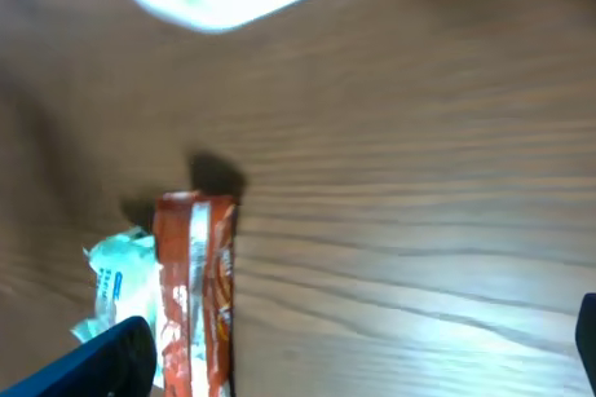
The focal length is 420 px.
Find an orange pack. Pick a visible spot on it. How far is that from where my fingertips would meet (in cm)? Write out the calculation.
Where the fingertips would meet: pixel (351, 342), depth ≈ 9.5 cm
Orange pack: pixel (194, 216), depth ≈ 24.1 cm
Forward = object depth - fingertip depth = 24.1 - 9.5 = 14.6 cm
Right of the fingertips ≈ -9.1 cm
Down from the fingertips ≈ -1.8 cm
Total distance = √(forward² + right² + down²) = √(14.6² + (-9.1)² + (-1.8)²) = 17.3 cm
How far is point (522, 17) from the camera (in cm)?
18.0
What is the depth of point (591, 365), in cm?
8.9
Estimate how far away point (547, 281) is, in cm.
19.5
